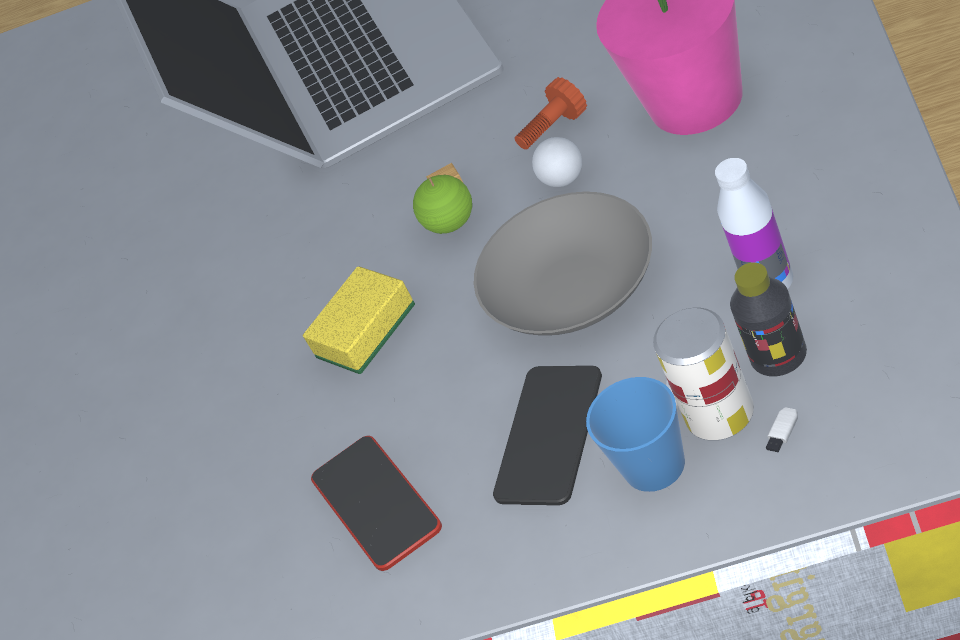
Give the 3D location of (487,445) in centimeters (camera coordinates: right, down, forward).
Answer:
(0.7, 12.2, 191.1)

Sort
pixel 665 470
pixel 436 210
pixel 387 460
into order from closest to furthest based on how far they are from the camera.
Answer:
1. pixel 665 470
2. pixel 387 460
3. pixel 436 210

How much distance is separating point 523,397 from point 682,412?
7.19 inches

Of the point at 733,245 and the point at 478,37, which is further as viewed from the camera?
the point at 478,37

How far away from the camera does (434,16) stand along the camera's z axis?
235.5 centimetres

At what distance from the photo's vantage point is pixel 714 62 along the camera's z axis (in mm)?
2016

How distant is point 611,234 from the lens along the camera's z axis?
2021 mm

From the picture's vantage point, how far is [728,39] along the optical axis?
2015mm

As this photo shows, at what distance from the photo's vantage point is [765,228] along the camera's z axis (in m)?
1.848

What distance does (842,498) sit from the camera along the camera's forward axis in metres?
1.736

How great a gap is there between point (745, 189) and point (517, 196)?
1.200 feet

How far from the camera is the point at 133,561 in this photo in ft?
6.451

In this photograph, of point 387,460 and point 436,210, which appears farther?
point 436,210

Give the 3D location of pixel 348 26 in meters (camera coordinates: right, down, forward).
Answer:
(-0.160, -0.358, 2.397)

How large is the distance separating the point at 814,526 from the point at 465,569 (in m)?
0.326

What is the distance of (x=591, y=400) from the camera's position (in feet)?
6.212

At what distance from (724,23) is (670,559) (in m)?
0.572
